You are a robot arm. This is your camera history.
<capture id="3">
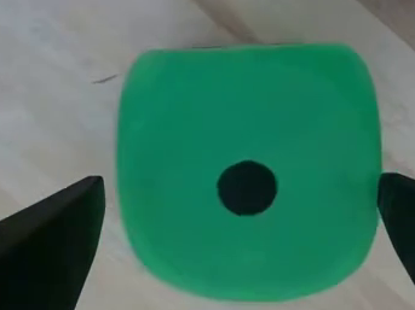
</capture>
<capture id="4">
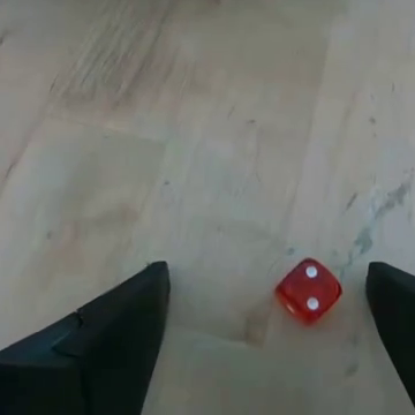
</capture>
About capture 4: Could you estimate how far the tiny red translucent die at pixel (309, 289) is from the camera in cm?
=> around 9.5 centimetres
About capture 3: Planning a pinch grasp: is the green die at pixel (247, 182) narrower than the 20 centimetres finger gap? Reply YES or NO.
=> YES
